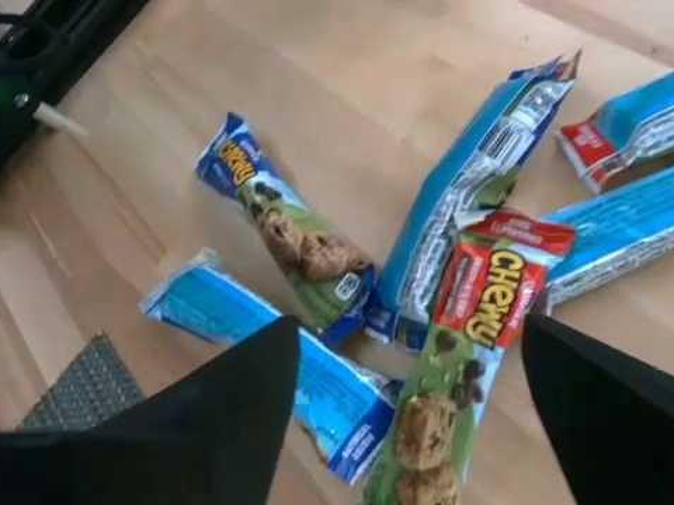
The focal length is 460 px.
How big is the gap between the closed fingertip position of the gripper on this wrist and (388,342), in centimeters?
7.6

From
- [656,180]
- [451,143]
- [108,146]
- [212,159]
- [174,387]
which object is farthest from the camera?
[108,146]

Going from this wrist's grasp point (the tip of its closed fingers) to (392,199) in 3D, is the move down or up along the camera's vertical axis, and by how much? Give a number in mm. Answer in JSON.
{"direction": "up", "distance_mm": 43}

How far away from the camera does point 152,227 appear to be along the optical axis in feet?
0.878

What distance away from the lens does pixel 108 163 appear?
302 millimetres

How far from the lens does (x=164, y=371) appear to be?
233mm

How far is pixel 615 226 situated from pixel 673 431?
0.110m

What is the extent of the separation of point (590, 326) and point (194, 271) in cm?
17.2

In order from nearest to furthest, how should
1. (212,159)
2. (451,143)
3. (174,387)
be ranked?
(174,387) → (451,143) → (212,159)

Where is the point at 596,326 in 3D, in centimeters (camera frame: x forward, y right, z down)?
(16.2, 9.5, 2.7)

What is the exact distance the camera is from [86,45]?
13.43 inches

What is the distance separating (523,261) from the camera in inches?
6.05

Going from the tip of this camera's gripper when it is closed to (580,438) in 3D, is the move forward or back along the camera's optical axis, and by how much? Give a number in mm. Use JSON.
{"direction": "back", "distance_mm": 30}

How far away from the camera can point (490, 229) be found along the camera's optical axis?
16.3cm

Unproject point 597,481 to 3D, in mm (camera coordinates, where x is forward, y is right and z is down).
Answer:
(73, 44, 39)

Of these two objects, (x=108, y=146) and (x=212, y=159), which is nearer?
(x=212, y=159)

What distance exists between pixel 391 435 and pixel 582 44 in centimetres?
18.6

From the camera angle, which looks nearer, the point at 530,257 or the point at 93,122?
the point at 530,257

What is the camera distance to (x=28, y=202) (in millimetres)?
323

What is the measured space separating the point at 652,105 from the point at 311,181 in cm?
14.8

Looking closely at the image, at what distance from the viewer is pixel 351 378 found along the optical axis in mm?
176

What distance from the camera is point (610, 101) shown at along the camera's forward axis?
0.566 ft

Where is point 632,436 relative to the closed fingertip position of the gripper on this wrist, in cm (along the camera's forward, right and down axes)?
(-4.4, 2.7, 0.8)

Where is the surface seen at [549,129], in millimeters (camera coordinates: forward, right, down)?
(190, 91, -53)

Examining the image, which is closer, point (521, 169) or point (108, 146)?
point (521, 169)

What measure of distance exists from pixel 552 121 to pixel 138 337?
0.736ft

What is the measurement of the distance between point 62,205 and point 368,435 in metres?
0.255
